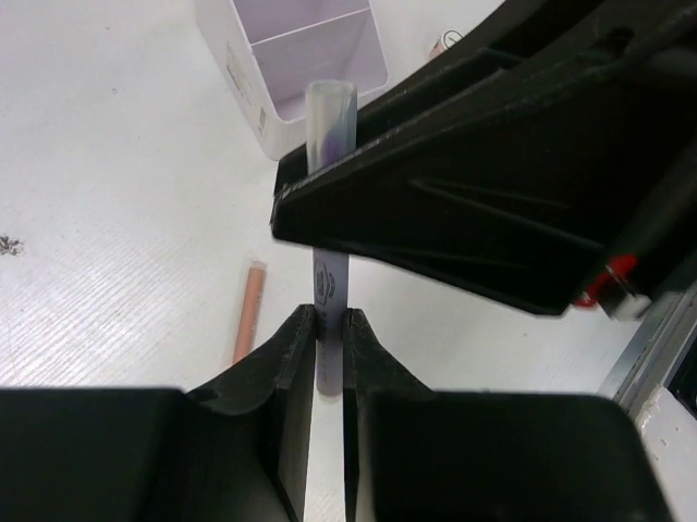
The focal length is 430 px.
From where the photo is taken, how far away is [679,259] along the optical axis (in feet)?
0.337

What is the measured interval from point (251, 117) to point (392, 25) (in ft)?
0.576

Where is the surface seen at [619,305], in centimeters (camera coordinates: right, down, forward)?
(7.1, 1.0, 10.8)

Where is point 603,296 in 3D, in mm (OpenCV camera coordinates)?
(68, 8, 111)

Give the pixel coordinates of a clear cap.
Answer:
(329,120)

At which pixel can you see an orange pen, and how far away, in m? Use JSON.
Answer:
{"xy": [251, 317], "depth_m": 0.324}

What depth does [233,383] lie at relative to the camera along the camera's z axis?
0.081 m

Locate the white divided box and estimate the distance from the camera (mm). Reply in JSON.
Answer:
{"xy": [310, 64], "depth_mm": 319}

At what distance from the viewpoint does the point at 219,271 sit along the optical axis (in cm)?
32.6

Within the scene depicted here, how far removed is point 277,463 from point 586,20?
103mm

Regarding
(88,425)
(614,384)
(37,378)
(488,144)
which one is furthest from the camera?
(614,384)

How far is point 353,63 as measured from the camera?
336mm

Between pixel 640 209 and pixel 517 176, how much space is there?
0.091 feet

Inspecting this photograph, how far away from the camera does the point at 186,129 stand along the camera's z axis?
0.336 metres

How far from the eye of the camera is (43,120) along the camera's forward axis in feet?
1.016

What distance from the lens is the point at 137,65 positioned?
33.3 cm

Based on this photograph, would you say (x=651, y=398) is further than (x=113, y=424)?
Yes

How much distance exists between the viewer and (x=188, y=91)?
34.1cm

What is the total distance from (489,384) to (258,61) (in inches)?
12.41

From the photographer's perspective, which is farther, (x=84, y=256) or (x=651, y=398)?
(x=651, y=398)
